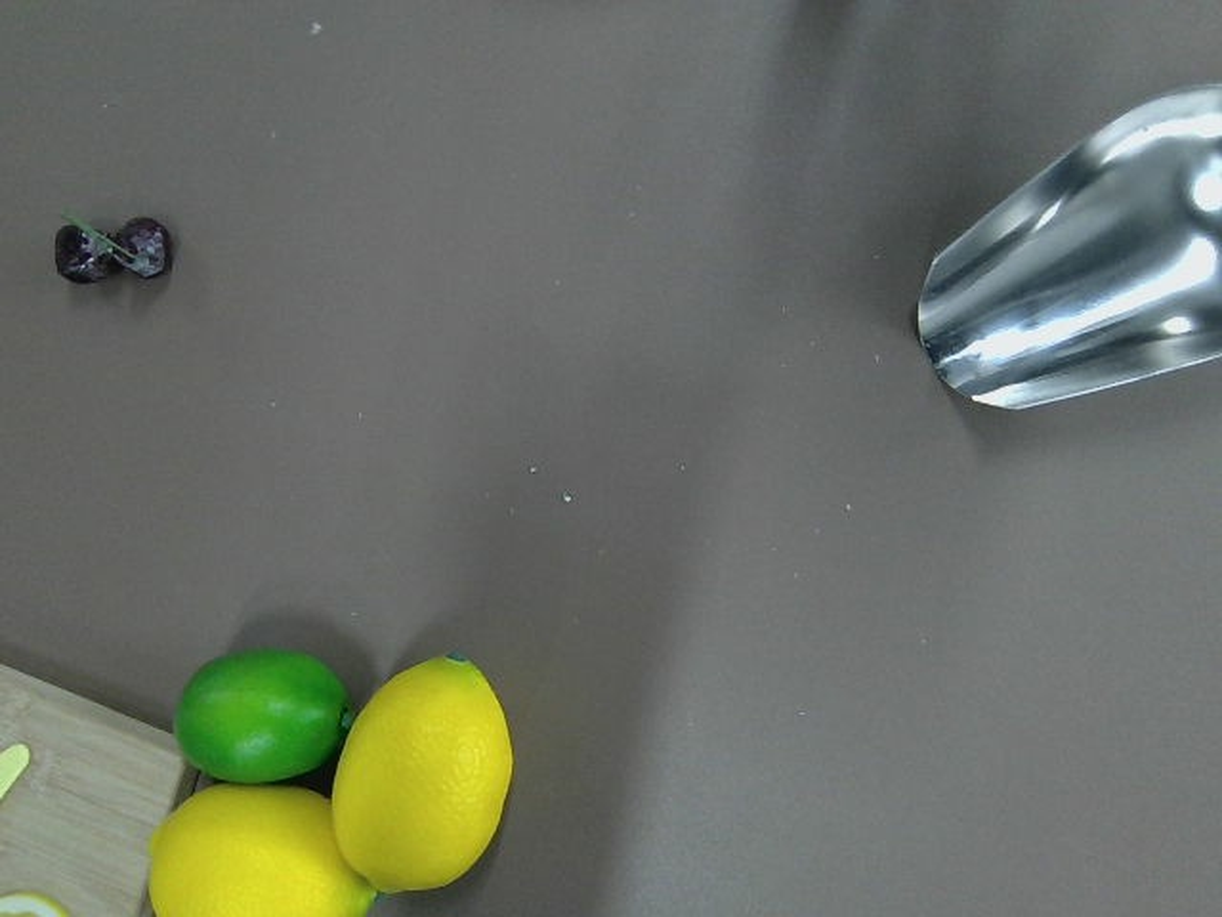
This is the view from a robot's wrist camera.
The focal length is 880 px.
Give me the width of the lime located at (x=264, y=715), please.
A. 4.1cm
B. 2.5cm
C. 6.7cm

C.

Can you estimate how far the lime located at (x=264, y=715) is from the metal scoop located at (x=1083, y=287)?
A. 56.0cm
B. 36.0cm

B.

